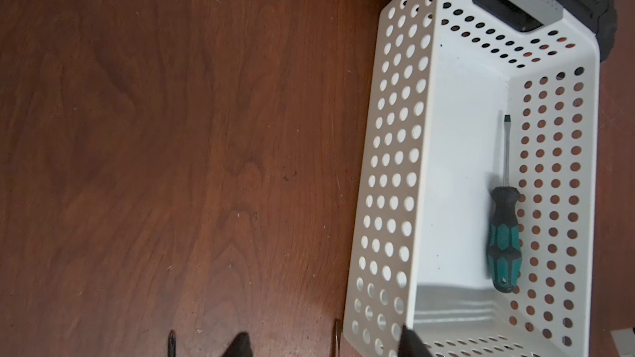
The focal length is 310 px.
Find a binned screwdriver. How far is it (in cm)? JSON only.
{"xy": [503, 236], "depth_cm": 30.8}
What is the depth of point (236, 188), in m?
0.219
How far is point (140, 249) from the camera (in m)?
0.191
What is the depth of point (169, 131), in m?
0.202
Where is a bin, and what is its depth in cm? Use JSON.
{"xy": [390, 170], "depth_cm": 22.1}
